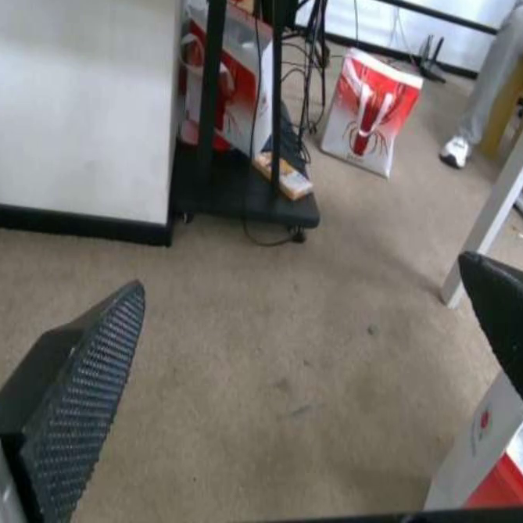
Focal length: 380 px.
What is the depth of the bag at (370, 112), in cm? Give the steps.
Actual size ~ 26.9 cm
Edges: (333, 99), (402, 124)
Size in pixels = sqrt((402 - 333)**2 + (124 - 99)**2) = 73 px
Depth = focal length * actual size / size in pixels = 380 * 26.9 / 73 = 140.0 cm
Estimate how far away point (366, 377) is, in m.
0.85
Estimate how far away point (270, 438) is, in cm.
70.6
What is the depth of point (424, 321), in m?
1.02
